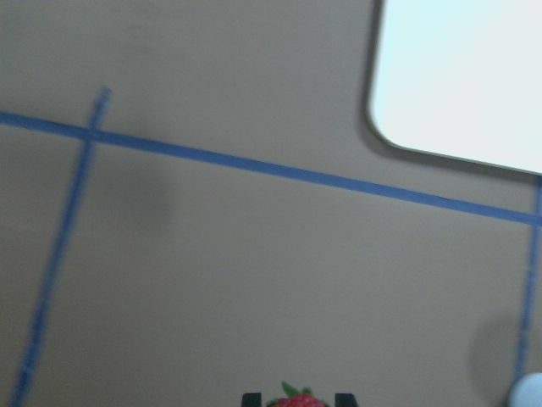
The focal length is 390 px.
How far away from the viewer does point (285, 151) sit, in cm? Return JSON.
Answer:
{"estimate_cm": 32.7}
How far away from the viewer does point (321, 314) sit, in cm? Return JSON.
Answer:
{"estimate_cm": 31.8}
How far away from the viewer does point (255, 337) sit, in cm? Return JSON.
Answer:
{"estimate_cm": 30.8}
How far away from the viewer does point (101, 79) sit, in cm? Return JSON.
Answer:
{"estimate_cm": 31.1}
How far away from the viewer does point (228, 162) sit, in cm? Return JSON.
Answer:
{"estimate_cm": 31.8}
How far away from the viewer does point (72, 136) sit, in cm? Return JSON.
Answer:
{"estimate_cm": 30.3}
